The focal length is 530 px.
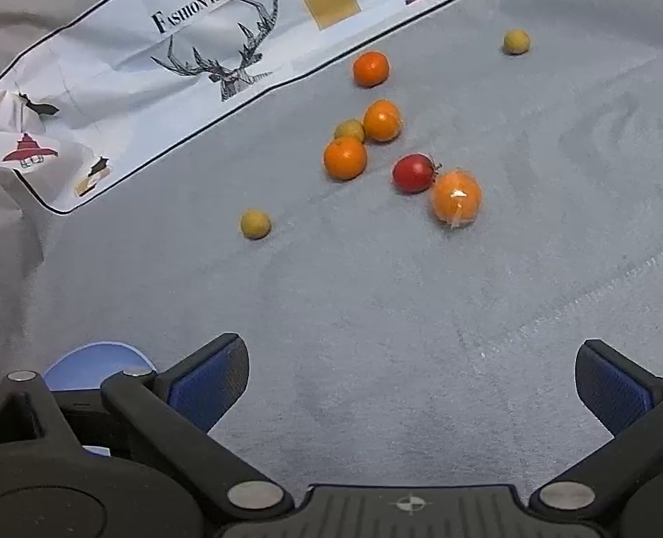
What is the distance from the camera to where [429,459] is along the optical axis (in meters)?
0.297

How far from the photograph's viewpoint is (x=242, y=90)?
63.9cm

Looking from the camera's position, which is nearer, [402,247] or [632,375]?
[632,375]

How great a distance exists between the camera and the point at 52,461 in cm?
6.4

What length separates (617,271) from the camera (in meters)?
0.313

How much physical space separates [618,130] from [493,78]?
0.466 feet

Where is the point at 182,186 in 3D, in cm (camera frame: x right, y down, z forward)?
(-16.7, -8.8, 57.0)

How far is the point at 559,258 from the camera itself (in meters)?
0.337

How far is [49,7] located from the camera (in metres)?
0.589

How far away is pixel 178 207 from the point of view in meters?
0.551

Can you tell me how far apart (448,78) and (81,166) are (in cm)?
52.1

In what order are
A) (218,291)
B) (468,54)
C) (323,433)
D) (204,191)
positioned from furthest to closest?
(204,191) → (468,54) → (218,291) → (323,433)

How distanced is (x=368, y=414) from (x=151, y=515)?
285 mm

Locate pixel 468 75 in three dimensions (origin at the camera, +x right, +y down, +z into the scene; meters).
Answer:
(0.133, -0.192, 0.488)

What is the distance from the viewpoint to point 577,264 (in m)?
0.329

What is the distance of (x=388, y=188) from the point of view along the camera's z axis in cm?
44.4

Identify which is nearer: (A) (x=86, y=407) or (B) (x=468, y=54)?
(A) (x=86, y=407)

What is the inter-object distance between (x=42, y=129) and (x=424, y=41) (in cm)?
53.8

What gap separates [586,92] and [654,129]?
0.077 metres

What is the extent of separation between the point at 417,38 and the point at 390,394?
397 mm

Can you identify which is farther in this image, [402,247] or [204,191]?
[204,191]

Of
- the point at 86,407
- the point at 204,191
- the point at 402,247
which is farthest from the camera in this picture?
the point at 204,191

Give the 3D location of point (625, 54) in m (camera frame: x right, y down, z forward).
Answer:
(0.275, -0.203, 0.417)
